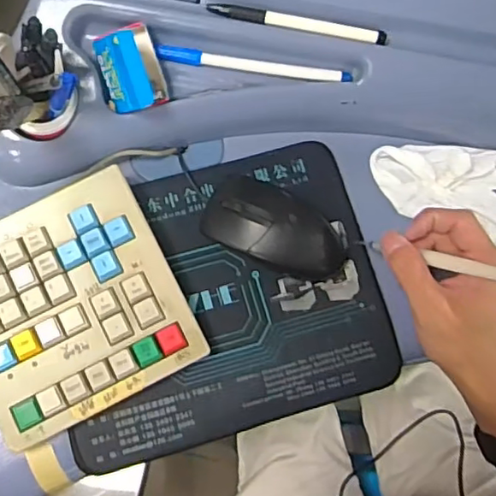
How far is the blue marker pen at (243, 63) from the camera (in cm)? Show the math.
Edge pixels: (156, 51), (352, 81)
True span parallel to the image plane ~ 14.8 cm
Apparent span = sqrt((352 - 156)**2 + (81 - 51)**2) = 198 px
Focal length ~ 580 px
Depth = focal length * true span / apparent span = 580 * 14.8 / 198 = 43.4 cm
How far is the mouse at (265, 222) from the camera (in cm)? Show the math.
Edge pixels: (211, 198), (347, 259)
True span parallel to the image plane ~ 11.4 cm
Apparent span = sqrt((347 - 211)**2 + (259 - 198)**2) = 149 px
Depth = focal length * true span / apparent span = 580 * 11.4 / 149 = 44.4 cm
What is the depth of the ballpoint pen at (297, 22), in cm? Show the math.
Edge pixels: (206, 7), (387, 38)
True span parallel to the image plane ~ 13.4 cm
Apparent span = sqrt((387 - 206)**2 + (38 - 7)**2) = 184 px
Depth = focal length * true span / apparent span = 580 * 13.4 / 184 = 42.2 cm
